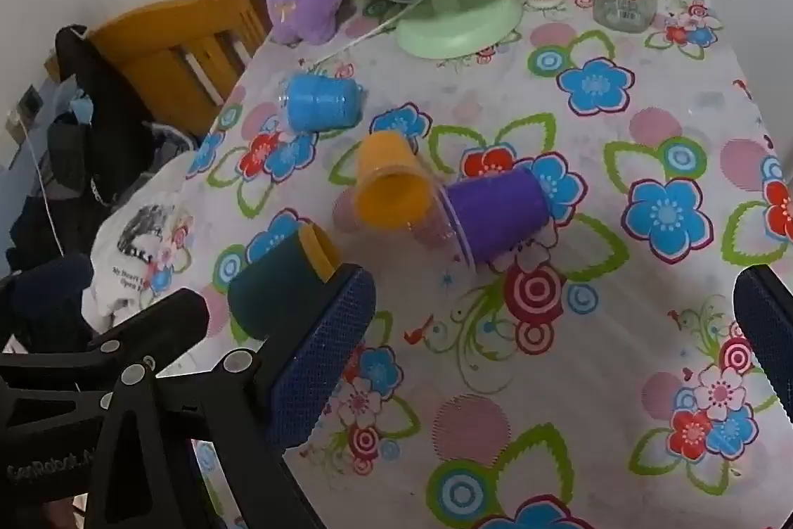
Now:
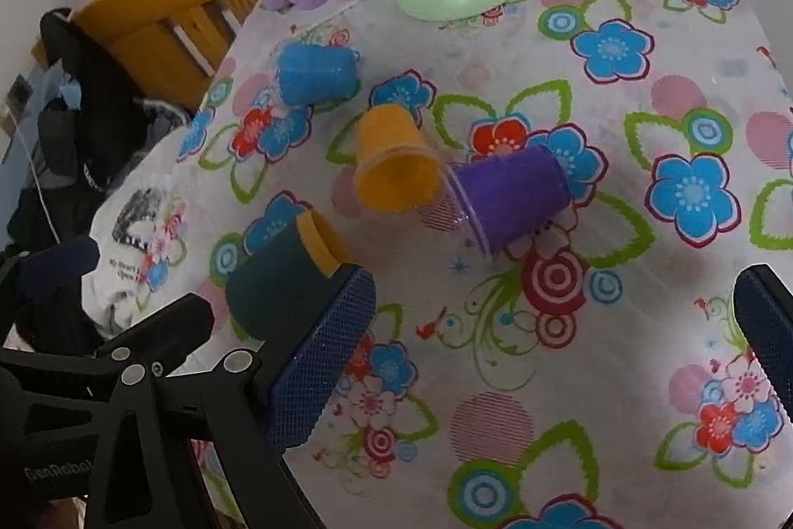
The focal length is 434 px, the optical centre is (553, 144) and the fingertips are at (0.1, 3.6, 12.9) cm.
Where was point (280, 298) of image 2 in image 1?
[280, 302]
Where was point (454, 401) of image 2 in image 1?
[437, 402]
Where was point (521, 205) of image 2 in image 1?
[506, 223]
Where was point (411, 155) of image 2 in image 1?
[406, 174]
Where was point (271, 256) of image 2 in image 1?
[272, 264]
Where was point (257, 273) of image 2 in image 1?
[258, 280]
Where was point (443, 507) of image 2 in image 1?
[422, 505]
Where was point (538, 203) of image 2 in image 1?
[521, 221]
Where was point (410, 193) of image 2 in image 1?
[404, 211]
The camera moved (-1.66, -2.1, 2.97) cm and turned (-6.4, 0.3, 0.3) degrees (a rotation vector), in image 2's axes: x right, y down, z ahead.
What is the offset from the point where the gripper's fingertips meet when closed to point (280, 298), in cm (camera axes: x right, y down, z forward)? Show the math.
Match in image 1: (280, 302)
Lens distortion: large, but it has little effect on this depth
Corrected for the turn = (280, 302) rotated by (6.4, -0.3, -0.3) degrees = (287, 251)
Shift in y = 251 - 298 = -47 px
Pixels from centre = 251 - 144 = 107 px
Depth = (focal length * move down - pixels from centre * move ahead) / shift = (434 * (-2.1) - 107 * 2.97) / (-47) = (-911.4 - 317.79) / (-47) = -1229.19 / (-47) = 26.2 cm
Right of the camera ≈ -20.3 cm
Down from the camera ≈ 11.5 cm
From the fingertips = (right, down, depth) - fingertips = (-20.3, 11.5, 26.2) - (0.1, 3.6, 12.9) = (-20.4, 7.9, 13.3) cm
Is that point where the fingertips would close? no
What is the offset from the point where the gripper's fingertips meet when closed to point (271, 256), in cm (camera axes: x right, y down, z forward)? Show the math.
Match in image 1: (272, 264)
Lens distortion: large, but it has little effect on this depth
Corrected for the turn = (272, 264) rotated by (6.4, -0.3, -0.3) degrees = (276, 215)
Shift in y = 215 - 256 = -41 px
Pixels from centre = 215 - 144 = 71 px
Depth = (focal length * move down - pixels from centre * move ahead) / shift = (434 * (-2.1) - 71 * 2.97) / (-41) = (-911.4 - 210.87) / (-41) = -1122.27 / (-41) = 27.4 cm
Right of the camera ≈ -21.7 cm
Down from the camera ≈ 8.5 cm
From the fingertips = (right, down, depth) - fingertips = (-21.7, 8.5, 27.4) - (0.1, 3.6, 12.9) = (-21.8, 4.9, 14.5) cm
Is that point where the fingertips would close? no
